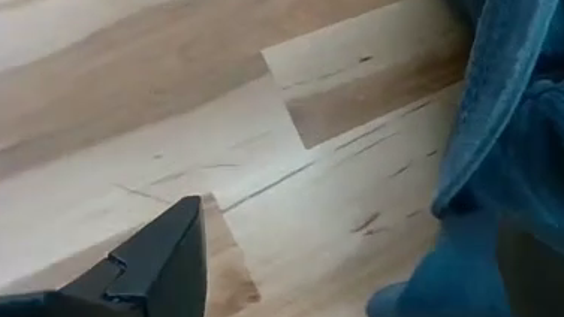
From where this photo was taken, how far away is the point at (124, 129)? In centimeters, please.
18.7 centimeters

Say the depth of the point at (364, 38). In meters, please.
0.210 meters

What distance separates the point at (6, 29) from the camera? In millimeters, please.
184 millimeters

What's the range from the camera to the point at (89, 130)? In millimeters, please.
184 millimeters

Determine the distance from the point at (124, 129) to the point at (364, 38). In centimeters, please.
10.5 centimeters

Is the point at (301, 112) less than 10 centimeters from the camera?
no

